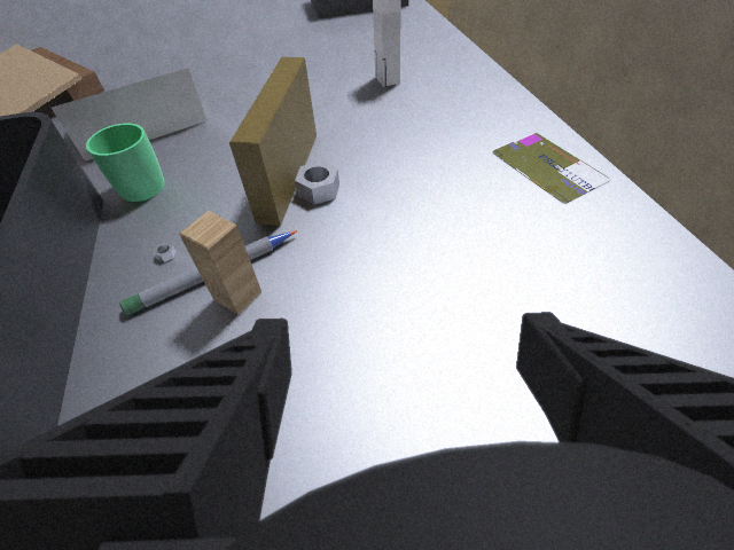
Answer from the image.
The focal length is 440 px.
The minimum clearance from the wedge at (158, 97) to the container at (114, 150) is 5 cm.
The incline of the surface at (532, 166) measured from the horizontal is 0°.
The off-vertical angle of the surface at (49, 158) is 0°.
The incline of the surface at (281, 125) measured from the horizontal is 90°.
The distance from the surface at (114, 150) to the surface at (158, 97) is 8 cm.
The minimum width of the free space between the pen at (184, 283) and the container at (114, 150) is 11 cm.
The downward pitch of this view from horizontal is 50°.
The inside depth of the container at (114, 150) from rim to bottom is 4 cm.
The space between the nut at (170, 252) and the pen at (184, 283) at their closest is 3 cm.
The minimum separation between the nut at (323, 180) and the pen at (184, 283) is 4 cm.
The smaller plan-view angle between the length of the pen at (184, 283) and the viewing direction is 61°.
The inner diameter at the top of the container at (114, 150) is 4 cm.
